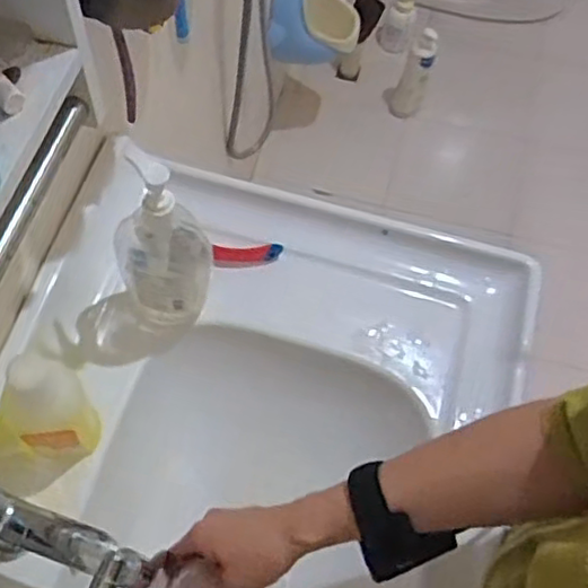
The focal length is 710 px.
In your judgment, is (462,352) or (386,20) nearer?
(462,352)

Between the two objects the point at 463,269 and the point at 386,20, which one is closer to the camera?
the point at 463,269

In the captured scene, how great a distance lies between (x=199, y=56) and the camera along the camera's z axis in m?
1.107

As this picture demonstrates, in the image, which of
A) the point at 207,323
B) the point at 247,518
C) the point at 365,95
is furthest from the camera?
the point at 365,95

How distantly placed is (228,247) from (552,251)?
1.119 m

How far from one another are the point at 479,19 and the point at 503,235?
2.201ft

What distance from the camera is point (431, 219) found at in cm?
175.4

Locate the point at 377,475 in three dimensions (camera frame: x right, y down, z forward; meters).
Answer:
(0.058, 0.130, 0.533)

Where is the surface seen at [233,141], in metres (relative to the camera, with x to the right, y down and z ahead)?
(-0.119, -0.292, 1.349)

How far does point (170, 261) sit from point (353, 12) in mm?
1149

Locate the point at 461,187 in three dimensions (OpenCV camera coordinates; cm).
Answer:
(38.2, -25.1, 173.7)

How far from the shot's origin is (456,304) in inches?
28.72

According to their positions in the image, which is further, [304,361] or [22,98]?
[304,361]

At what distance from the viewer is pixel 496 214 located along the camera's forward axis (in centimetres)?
172.4

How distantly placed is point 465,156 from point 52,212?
4.257 ft

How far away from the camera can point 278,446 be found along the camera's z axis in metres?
0.734

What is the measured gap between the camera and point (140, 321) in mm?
701

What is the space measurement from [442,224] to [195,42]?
86.3cm

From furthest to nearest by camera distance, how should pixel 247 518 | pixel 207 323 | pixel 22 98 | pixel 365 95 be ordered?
pixel 365 95 > pixel 207 323 > pixel 247 518 > pixel 22 98

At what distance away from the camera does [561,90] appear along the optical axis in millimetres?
1755

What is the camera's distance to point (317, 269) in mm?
745

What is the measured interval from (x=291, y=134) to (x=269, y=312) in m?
1.138

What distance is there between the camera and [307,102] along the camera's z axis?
182.1 centimetres
